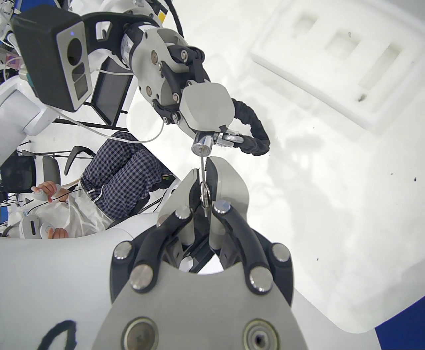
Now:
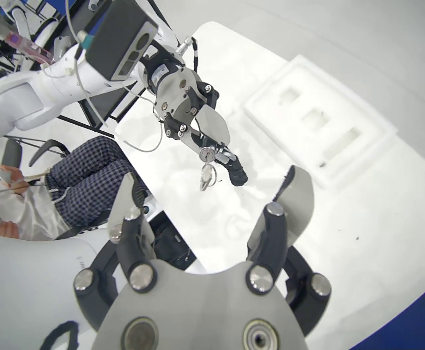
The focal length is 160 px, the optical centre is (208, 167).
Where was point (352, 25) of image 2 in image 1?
out of view
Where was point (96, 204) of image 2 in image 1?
[129, 196]
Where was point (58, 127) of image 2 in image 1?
[82, 134]
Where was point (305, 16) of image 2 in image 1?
out of view
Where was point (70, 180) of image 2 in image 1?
[102, 179]
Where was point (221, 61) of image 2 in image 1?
[214, 9]
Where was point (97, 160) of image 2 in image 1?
[120, 155]
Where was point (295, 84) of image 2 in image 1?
[308, 7]
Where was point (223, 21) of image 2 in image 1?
out of view
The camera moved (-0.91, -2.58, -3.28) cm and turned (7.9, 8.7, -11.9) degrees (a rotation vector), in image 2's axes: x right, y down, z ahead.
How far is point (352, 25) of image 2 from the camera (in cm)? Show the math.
In image 1: out of view, so can't triangulate
Estimated depth ≈ 89.9 cm
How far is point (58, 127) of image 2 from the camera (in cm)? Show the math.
In image 1: (82, 134)
Lens distortion: too large to triangulate
Estimated depth ≈ 183.7 cm
